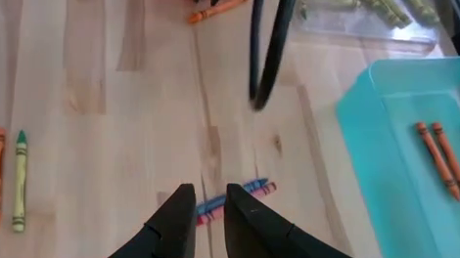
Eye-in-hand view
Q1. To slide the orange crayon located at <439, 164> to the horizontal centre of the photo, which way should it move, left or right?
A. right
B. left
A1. B

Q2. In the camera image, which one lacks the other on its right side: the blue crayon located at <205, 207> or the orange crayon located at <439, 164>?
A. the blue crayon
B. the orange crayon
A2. B

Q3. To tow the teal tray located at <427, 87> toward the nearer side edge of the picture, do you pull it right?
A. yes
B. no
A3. A

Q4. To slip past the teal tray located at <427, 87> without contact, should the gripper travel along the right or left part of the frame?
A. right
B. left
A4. B

